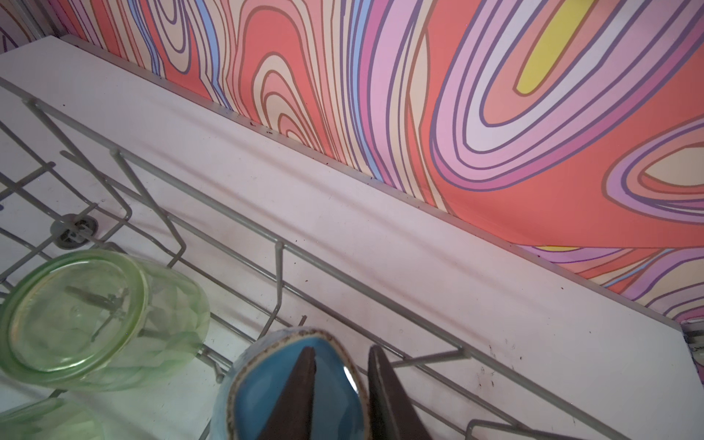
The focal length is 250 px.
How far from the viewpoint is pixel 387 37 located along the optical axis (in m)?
0.284

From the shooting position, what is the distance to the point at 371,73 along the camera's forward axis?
0.317 metres

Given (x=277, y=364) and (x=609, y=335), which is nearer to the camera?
(x=277, y=364)

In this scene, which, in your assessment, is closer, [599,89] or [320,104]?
[599,89]

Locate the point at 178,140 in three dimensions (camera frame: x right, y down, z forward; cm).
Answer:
(-23.5, -11.0, 36.5)

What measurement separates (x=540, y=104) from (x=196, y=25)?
462 millimetres

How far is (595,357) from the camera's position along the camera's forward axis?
0.321m

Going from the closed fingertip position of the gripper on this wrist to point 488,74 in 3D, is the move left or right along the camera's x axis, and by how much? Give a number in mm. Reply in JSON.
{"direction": "right", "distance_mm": 168}

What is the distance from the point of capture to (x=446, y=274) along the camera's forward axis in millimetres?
339

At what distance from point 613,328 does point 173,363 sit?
0.540 meters

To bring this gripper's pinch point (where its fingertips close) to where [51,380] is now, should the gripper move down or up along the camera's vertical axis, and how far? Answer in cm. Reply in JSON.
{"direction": "down", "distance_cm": 2.2}

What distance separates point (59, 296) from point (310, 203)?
255 millimetres

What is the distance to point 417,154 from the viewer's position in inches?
14.57

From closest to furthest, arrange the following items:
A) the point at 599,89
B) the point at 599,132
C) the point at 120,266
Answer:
the point at 120,266 < the point at 599,89 < the point at 599,132

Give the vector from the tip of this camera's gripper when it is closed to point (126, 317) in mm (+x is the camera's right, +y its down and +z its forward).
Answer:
(-111, -1, 37)

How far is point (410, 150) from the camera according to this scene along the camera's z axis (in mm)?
370

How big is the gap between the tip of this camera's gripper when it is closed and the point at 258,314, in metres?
0.197

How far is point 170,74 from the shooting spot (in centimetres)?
43.7

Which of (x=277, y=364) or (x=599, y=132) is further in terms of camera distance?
(x=599, y=132)

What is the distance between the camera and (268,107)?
0.410m

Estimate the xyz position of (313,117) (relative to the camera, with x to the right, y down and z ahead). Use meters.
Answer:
(-0.039, -0.153, 0.392)

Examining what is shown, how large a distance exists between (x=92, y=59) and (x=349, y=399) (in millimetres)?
616

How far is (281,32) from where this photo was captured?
12.66 inches

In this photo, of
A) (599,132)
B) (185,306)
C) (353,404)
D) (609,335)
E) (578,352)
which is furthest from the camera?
(609,335)

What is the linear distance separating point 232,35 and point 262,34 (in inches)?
2.01

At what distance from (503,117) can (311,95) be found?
0.257 metres

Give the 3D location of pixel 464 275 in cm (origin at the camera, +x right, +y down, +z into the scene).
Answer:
(17.7, 7.3, 34.4)
